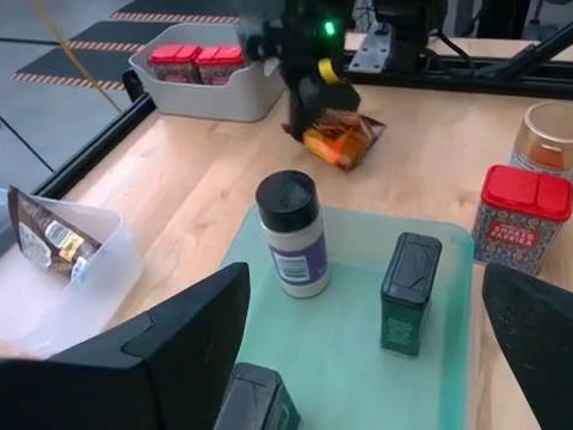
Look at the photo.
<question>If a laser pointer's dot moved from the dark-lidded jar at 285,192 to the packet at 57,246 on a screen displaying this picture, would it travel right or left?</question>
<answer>left</answer>
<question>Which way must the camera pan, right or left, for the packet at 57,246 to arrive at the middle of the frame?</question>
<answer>left</answer>
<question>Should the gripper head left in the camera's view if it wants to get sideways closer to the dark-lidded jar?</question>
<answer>yes</answer>
